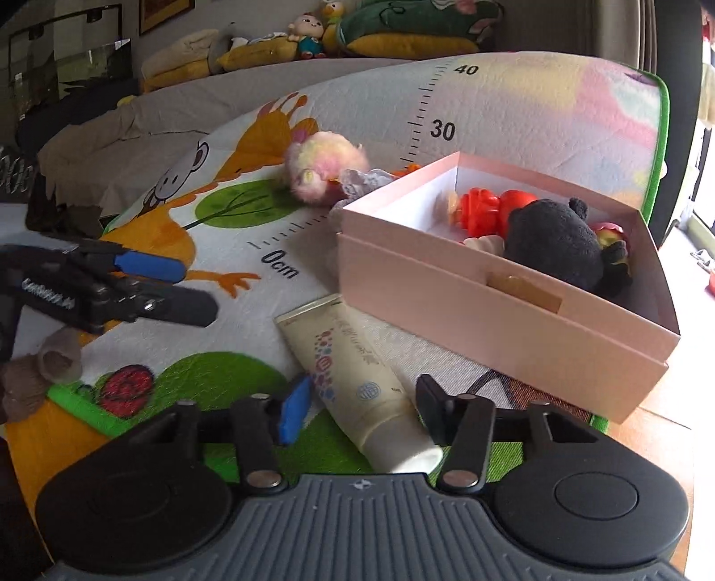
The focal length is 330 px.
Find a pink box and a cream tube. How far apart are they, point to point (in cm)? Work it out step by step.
Pink box: pixel (594, 354), depth ≈ 13.6 cm
Cream tube: pixel (363, 396), depth ≈ 12.8 cm
Difference in the image plane ≈ 11.6 cm
Depth difference = 13.6 - 12.8 = 0.8 cm
Straight-line distance = sqrt(difference in the image plane^2 + depth difference^2) = sqrt(11.6^2 + 0.8^2) = 11.6 cm
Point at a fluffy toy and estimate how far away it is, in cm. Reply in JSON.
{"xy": [313, 162], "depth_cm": 30.4}
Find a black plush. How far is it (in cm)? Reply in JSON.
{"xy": [549, 237], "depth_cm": 18.8}
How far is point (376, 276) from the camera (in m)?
0.195
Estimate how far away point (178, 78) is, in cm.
125.9
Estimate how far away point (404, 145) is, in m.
0.392
